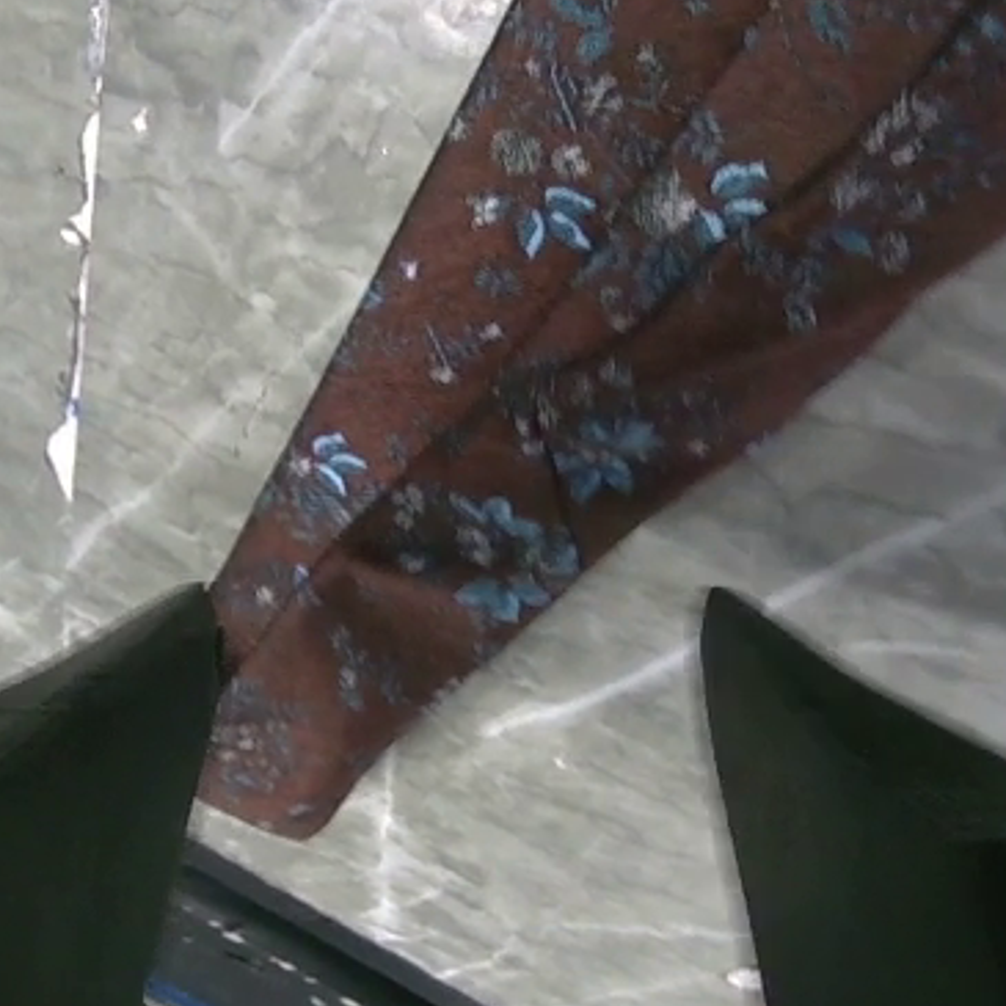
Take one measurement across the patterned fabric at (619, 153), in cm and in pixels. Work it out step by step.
True span ≈ 6.0 cm
Opposite edges: (504, 20), (821, 388)
Apparent span = √((821 − 504)² + (388 − 20)²) = 486 px
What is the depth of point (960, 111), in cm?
11.3
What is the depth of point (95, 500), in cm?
21.7
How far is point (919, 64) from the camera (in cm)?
11.2
